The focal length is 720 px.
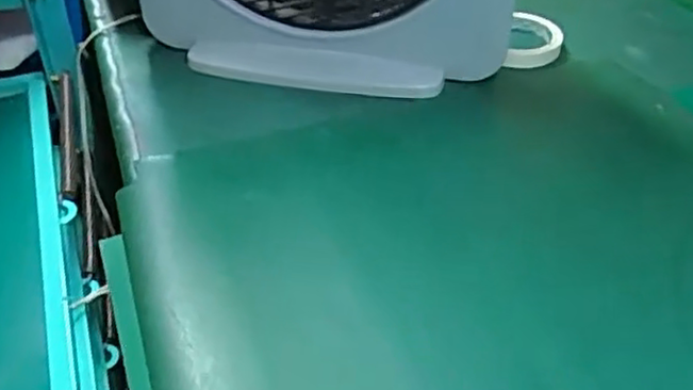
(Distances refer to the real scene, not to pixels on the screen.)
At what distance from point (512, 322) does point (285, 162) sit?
8.94 inches

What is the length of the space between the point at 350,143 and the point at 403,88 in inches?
3.87

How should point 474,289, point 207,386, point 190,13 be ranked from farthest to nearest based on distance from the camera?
point 190,13 > point 474,289 > point 207,386

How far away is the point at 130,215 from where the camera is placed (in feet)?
1.789

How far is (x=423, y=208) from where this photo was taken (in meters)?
0.547

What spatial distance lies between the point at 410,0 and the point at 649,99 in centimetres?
24.0

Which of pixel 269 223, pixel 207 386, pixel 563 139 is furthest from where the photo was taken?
pixel 563 139

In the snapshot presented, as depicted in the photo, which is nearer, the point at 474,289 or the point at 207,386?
the point at 207,386

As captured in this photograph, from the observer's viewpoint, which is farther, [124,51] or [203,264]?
[124,51]

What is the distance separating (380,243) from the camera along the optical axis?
0.524 meters

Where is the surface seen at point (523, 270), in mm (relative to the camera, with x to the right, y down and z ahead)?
(123, 52, 504)

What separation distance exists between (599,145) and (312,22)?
0.936 ft

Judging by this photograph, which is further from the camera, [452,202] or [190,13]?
[190,13]

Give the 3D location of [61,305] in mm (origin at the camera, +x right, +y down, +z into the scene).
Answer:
(-251, 97, 629)

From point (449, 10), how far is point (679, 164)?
0.236m

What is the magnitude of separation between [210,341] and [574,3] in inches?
23.69

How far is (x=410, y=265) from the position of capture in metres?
0.504

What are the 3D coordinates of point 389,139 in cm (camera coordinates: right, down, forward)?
(3.6, -4.8, 61.1)

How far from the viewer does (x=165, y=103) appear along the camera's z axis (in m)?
0.659

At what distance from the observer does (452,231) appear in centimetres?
52.5

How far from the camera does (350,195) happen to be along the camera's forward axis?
1.844 ft

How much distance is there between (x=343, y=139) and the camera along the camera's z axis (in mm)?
611

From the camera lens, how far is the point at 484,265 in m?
0.503
